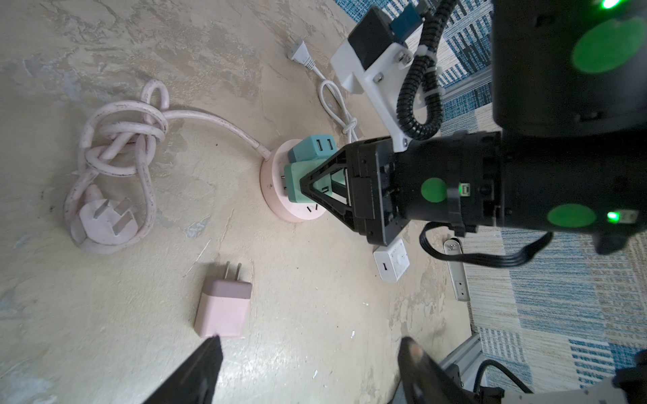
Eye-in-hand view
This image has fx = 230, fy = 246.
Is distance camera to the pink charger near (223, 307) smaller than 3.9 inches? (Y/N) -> N.
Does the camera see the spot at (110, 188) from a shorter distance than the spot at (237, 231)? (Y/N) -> Y.
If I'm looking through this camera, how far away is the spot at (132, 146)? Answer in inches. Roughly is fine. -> About 8 inches.
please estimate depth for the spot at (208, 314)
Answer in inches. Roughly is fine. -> About 8 inches.
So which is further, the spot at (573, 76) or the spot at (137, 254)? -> The spot at (137, 254).
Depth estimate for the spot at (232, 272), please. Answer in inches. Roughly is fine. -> About 10 inches.
